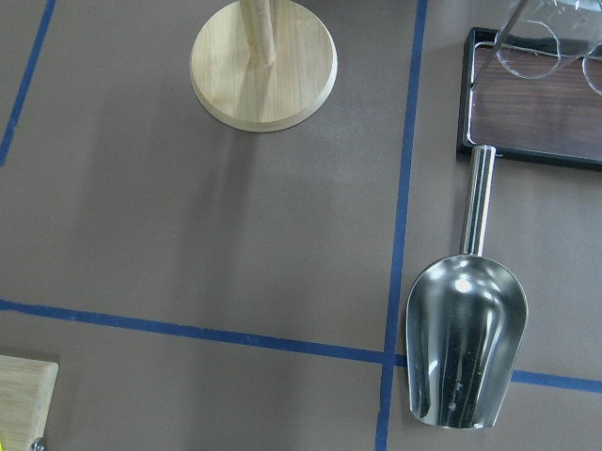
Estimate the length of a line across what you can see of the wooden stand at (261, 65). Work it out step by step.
True span ≈ 14.9 cm
Edges: (190, 65), (337, 65)
Span in the image = 337 - 190 = 147 px
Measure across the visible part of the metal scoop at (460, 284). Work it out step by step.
True span ≈ 8.6 cm
Edges: (421, 274), (526, 303)
Span in the image = √((526 - 421)² + (303 - 274)²) = 109 px
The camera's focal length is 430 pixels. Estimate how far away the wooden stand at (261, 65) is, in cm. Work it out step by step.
Distance from the camera = focal length × true span / span in the image = 430 × 14.9 / 147 = 43.6 cm
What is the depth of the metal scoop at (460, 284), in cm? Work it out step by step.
Distance from the camera = focal length × true span / span in the image = 430 × 8.6 / 109 = 33.9 cm
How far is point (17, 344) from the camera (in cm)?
39.3
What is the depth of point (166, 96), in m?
0.45
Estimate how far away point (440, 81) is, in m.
0.45
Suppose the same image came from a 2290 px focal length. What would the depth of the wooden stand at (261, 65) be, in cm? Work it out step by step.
Distance from the camera = focal length × true span / span in the image = 2290 × 14.9 / 147 = 232.1 cm
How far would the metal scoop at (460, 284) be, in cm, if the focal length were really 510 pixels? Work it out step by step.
Distance from the camera = focal length × true span / span in the image = 510 × 8.6 / 109 = 40.2 cm
